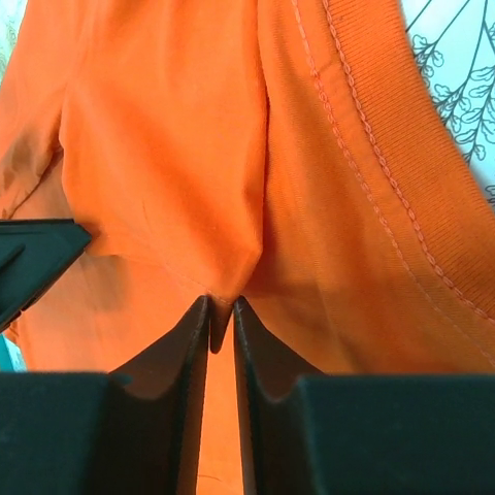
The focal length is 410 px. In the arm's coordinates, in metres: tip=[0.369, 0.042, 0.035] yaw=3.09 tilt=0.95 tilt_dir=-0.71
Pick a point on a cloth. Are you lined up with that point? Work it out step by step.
Cloth: pixel (257, 150)
Going straight down, the gripper lands at: (223, 302)
Error right in the picture ≈ 0.002 m
Error up in the picture ≈ 0.055 m
Picture right, in the arm's axes = (cos(yaw), sin(yaw)) = (cos(3.09), sin(3.09)) = (-0.999, 0.052)
Picture up, in the arm's axes = (-sin(yaw), cos(yaw)) = (-0.052, -0.999)
Move = error right * picture right + error up * picture up = 0.002 * (-0.999, 0.052) + 0.055 * (-0.052, -0.999) = (-0.005, -0.055) m
Goal = tip + move = (0.369, 0.042) + (-0.005, -0.055) = (0.364, -0.013) m
Distance to move = sqrt((-0.005)^2 + (-0.055)^2) = 0.055 m
Lined up (within 0.02 m)? 0.055 >= 0.02, so no
